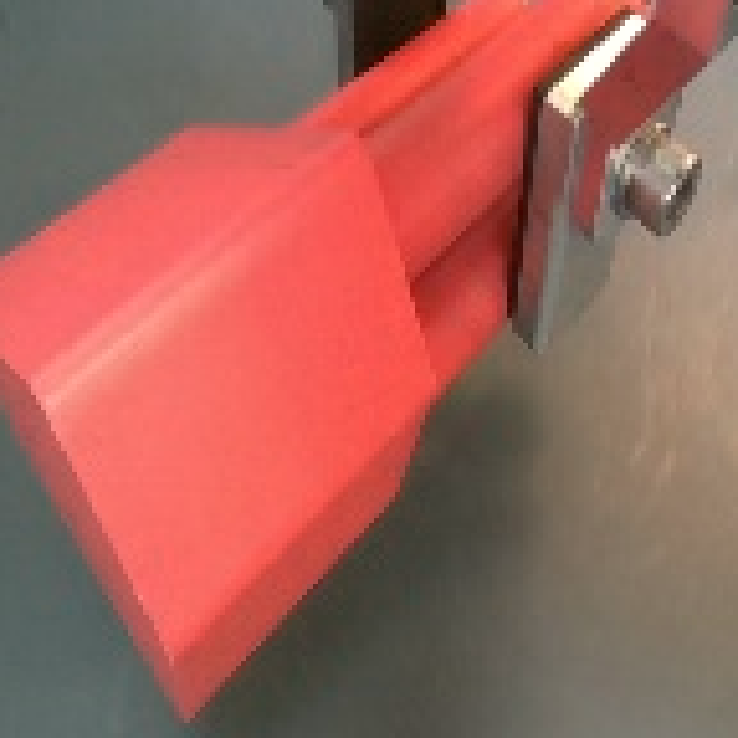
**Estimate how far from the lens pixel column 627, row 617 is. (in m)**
0.147m

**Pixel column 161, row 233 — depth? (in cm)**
9.9cm

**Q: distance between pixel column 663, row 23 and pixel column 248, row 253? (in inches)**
2.9in

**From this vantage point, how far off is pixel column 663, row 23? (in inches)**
4.8in

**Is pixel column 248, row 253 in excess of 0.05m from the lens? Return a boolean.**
true

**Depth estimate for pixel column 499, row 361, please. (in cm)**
17.4cm

